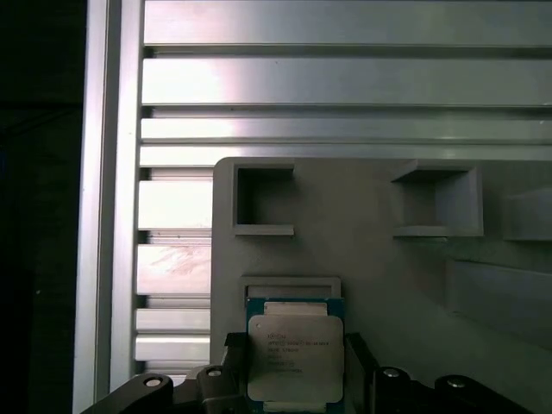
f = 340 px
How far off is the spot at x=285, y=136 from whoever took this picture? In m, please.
It's 0.217 m away.
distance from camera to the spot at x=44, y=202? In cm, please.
Maybe 104.5 cm.
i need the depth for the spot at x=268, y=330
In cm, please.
Its depth is about 15.0 cm.
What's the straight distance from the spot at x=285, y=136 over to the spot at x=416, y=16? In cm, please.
Around 11.7 cm, point to point.
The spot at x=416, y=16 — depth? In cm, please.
It's 22.1 cm away.
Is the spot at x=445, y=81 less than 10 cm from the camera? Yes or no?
no
